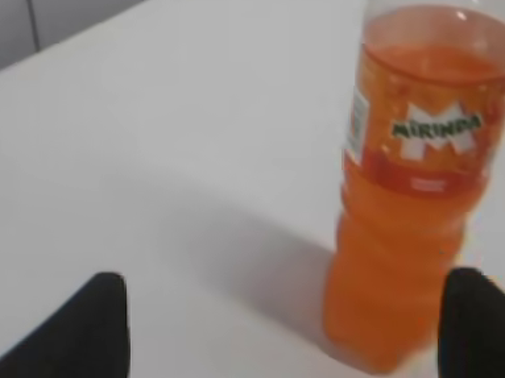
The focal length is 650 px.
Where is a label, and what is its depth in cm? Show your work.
Position in the image: (423, 136)
Edge pixels: (351, 117), (499, 138)
Span in the image = √((499 - 351)² + (138 - 117)²) = 149 px
Real span ≈ 5.4 cm
Depth = focal length × real span / span in the image = 650 × 5.4 / 149 = 23.6 cm
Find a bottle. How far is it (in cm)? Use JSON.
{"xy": [450, 17], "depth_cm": 22.3}
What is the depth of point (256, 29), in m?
0.597
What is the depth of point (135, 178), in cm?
42.1
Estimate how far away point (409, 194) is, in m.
0.245
